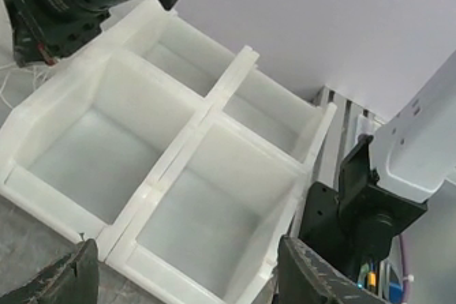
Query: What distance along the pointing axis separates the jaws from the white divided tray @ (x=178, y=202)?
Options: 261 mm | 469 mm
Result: 261 mm
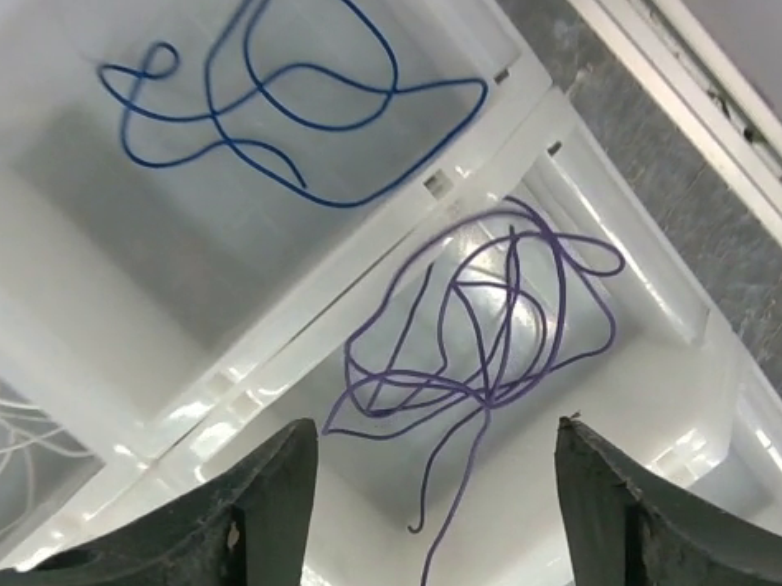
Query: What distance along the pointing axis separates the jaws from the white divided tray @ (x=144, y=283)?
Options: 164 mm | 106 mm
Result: 106 mm
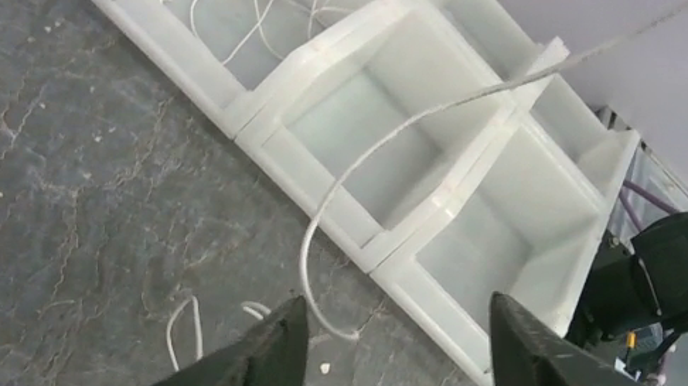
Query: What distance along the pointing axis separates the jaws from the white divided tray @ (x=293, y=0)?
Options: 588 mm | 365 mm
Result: 365 mm
